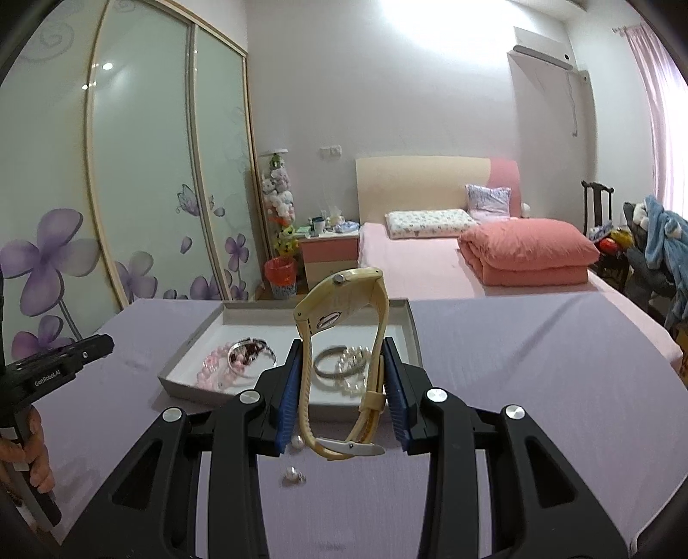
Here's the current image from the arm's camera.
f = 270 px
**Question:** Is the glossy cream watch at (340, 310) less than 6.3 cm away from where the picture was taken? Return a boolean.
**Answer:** False

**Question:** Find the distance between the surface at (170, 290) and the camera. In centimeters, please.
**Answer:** 116.5 cm

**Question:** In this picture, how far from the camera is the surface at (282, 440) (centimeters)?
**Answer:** 6.4 cm

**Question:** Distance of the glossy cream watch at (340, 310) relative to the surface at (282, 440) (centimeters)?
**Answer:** 7.8 cm

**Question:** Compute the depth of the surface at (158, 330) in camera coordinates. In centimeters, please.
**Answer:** 43.2 cm

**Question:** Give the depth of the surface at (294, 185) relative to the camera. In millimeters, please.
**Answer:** 2195 mm

